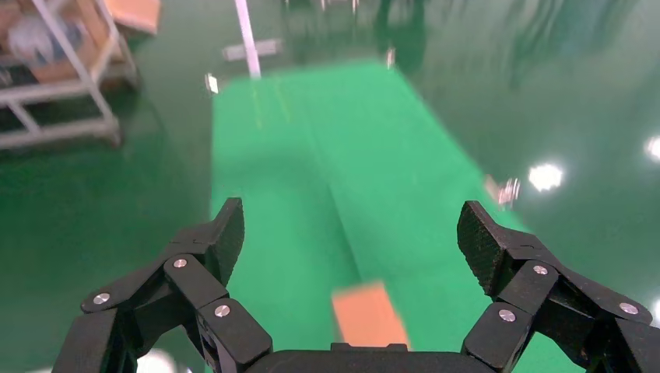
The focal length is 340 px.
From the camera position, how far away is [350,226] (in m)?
0.68

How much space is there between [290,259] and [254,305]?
10.7cm

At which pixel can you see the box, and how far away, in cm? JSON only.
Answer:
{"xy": [370, 315], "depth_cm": 55.6}

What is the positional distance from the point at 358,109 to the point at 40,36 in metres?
1.89

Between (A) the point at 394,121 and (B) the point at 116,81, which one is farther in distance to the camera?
(B) the point at 116,81

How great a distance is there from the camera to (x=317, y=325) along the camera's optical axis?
21.77 inches

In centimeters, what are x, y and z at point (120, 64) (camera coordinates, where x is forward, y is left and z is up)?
(252.1, 158.9, 94.2)

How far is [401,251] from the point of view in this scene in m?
0.62

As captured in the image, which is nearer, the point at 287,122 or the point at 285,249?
the point at 285,249

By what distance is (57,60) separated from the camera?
184.7cm

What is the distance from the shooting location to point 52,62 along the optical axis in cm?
184.6

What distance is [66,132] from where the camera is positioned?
207.9cm

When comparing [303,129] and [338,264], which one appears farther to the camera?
[303,129]

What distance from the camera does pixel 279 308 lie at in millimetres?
575

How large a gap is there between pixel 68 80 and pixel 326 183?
1.99 m

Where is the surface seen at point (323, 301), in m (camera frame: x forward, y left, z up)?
(0.584, 0.015, -0.191)

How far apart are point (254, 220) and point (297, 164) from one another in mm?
186

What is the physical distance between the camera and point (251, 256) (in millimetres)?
661
